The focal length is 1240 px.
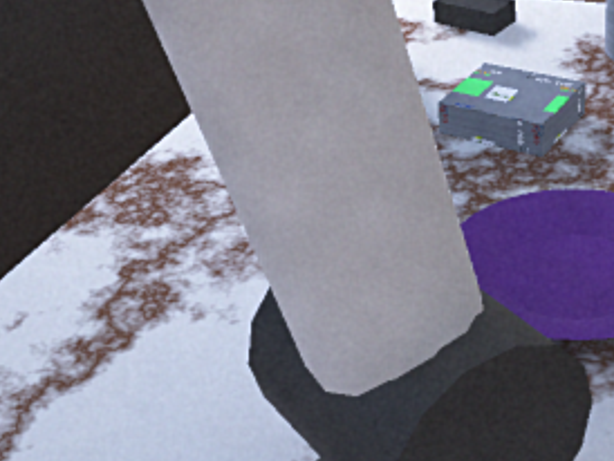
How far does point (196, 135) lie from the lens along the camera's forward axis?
0.996 meters

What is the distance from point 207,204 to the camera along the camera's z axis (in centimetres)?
90.7

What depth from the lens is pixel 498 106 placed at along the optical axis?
92.3 cm

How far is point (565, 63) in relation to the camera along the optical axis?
1.025 m

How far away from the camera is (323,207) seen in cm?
42.9

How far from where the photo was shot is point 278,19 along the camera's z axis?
381mm

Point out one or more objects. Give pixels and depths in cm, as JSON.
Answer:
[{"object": "plate", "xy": [585, 262], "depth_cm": 79.3}, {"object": "box", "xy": [473, 10], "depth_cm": 108.0}]

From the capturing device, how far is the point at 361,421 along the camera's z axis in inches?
19.42

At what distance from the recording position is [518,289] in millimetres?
778
